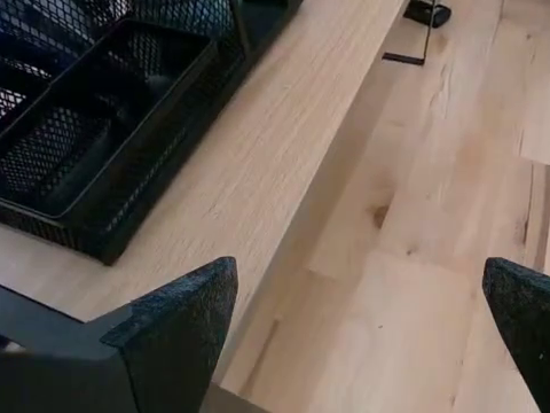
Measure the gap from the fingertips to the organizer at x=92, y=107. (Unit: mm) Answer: roughly 153 millimetres
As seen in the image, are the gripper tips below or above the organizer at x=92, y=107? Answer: below
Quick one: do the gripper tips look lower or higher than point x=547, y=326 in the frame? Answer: higher
